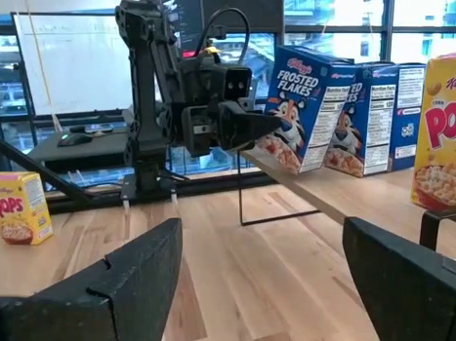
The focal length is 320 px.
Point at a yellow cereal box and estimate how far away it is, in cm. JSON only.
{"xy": [14, 189], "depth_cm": 52.2}
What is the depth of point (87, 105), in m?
2.996
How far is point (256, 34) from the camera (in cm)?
343.5
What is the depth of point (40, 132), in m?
3.043
